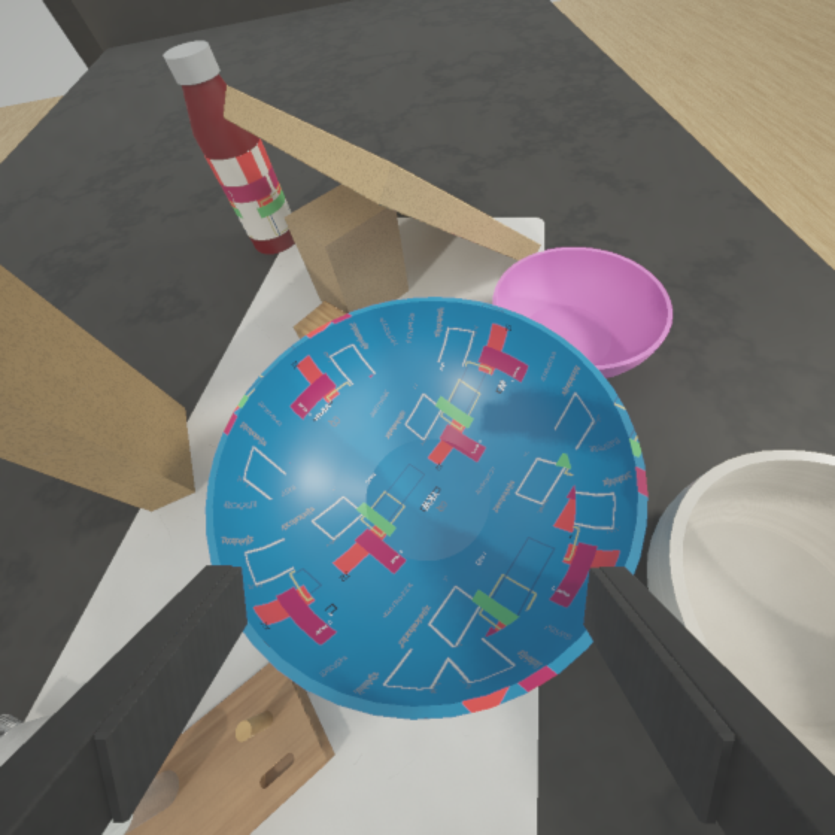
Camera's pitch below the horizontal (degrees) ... 60
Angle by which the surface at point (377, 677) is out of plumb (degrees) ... 20
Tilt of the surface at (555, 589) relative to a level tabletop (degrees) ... 55
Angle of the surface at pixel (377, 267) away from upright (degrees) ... 0
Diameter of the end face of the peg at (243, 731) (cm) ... 0.6
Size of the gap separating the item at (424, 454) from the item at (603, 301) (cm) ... 1.3
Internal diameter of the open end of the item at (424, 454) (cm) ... 17.3
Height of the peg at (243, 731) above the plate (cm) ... 1.9
